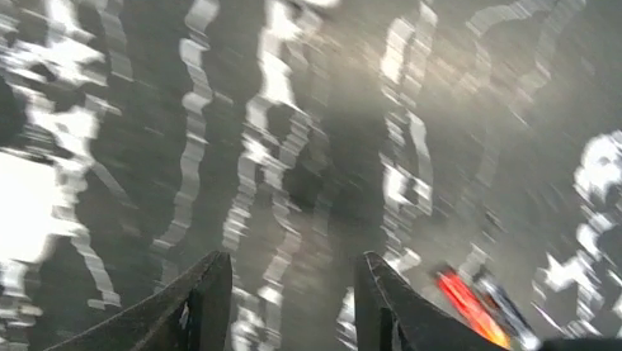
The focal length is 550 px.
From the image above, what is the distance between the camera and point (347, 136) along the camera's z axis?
0.251 metres

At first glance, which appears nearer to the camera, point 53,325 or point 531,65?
point 531,65

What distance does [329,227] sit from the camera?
25.7 cm

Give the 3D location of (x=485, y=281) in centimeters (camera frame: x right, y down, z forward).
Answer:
(8.2, 5.0, 25.4)

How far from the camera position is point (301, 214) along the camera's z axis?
257mm

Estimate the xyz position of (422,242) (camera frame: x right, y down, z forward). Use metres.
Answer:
(0.052, 0.031, 0.254)

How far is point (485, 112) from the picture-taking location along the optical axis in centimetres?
24.4

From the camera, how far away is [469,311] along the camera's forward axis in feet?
0.815

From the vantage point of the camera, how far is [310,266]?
0.853 feet

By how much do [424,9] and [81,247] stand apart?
19.6 centimetres

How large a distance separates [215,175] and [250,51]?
5.9 centimetres

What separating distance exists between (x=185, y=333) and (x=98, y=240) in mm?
191

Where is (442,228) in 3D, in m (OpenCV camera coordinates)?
(0.061, 0.025, 0.252)

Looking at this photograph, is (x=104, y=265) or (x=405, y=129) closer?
(x=405, y=129)

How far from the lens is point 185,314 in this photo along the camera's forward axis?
0.099 metres

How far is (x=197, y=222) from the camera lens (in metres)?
0.262

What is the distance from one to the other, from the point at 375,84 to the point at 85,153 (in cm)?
14.0

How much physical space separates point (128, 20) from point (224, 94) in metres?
0.054

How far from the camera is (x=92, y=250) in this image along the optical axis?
0.268m
